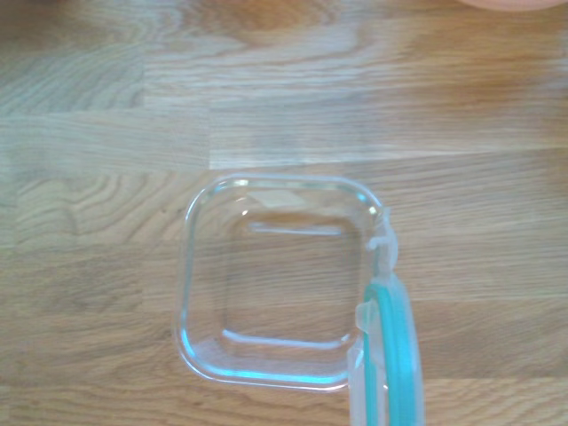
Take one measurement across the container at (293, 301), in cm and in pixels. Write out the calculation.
Real size ≈ 14.7 cm
Edges: (299, 176), (299, 388)
Apparent size = 388 - 176 = 212 px
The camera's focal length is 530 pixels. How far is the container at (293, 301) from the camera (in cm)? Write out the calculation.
Depth = focal length * real size / apparent size = 530 * 14.7 / 212 = 36.8 cm
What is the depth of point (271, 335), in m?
0.378
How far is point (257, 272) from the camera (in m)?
0.384
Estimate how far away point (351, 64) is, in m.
0.393
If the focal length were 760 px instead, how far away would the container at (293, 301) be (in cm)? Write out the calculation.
Depth = focal length * real size / apparent size = 760 * 14.7 / 212 = 52.7 cm
